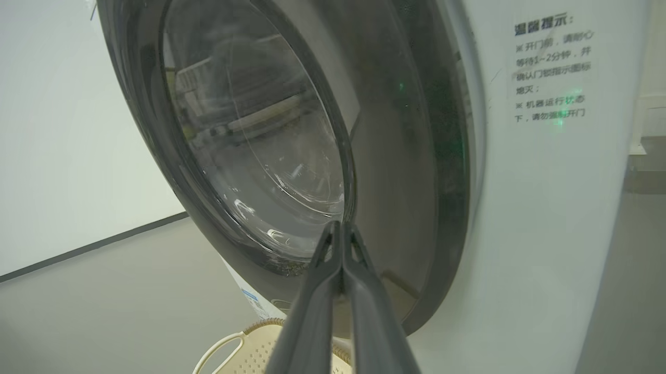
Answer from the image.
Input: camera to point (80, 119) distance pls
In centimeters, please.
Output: The camera is 116.8 cm from point (80, 119).
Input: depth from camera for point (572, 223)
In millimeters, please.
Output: The camera is 115 mm from point (572, 223).
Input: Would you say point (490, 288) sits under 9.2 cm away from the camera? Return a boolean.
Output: False
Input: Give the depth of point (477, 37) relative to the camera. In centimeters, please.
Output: It's roughly 10.5 cm from the lens.
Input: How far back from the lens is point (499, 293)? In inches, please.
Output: It's 6.2 in away.
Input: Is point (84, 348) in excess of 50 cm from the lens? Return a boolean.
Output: True
